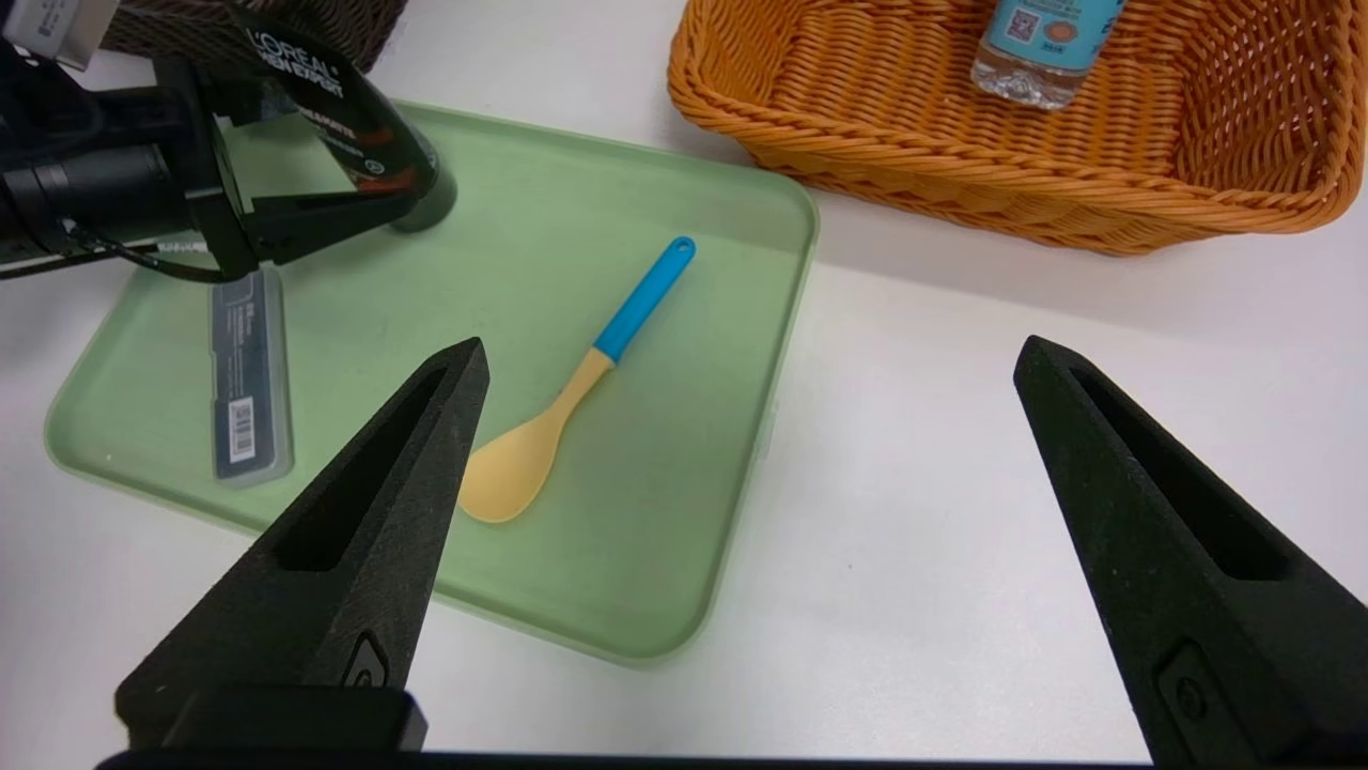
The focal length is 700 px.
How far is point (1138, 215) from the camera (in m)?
0.299
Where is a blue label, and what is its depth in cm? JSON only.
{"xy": [1052, 33], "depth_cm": 33.7}
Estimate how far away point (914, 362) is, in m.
0.357
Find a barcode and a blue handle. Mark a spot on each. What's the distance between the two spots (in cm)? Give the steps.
Barcode: at (239, 407), depth ≈ 36.5 cm
Blue handle: at (653, 287), depth ≈ 36.3 cm
Gap across the image ≈ 22.9 cm
Depth gap = 36.5 − 36.3 = 0.2 cm
Total distance = √(gap across the image² + depth gap²) = √(22.9² + 0.2²) = 22.9 cm
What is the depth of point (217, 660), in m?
0.062
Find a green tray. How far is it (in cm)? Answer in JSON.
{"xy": [591, 573], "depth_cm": 33.3}
